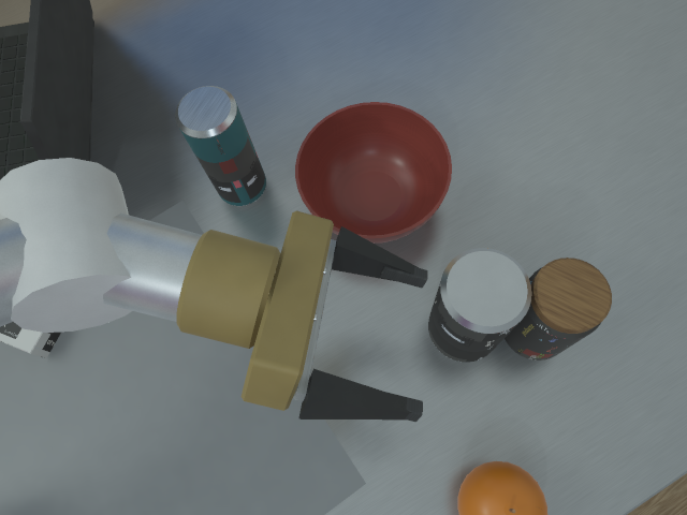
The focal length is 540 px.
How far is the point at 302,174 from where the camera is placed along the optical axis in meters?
0.519

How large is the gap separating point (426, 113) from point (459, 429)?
13.18 inches

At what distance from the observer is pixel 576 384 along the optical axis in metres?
0.479

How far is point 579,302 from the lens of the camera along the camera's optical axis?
0.392 m

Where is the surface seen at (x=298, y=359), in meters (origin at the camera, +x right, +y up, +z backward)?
(-0.022, -0.052, -0.271)

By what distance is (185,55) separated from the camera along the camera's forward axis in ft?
2.122

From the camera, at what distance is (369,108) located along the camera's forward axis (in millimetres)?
533

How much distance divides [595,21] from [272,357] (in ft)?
1.913

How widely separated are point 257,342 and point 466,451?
0.274 metres

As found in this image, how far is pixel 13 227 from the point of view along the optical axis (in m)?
0.275

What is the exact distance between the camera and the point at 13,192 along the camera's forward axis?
28.4 cm

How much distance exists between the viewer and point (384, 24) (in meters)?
0.644

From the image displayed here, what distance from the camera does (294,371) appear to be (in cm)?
26.8

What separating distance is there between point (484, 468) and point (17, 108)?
62.3 cm

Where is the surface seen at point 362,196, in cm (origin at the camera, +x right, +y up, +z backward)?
(2.0, 6.3, -55.7)

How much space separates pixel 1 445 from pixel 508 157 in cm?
56.7

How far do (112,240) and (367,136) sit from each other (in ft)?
1.084

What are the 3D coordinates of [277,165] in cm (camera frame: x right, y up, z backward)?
(-7.1, 9.9, -58.2)
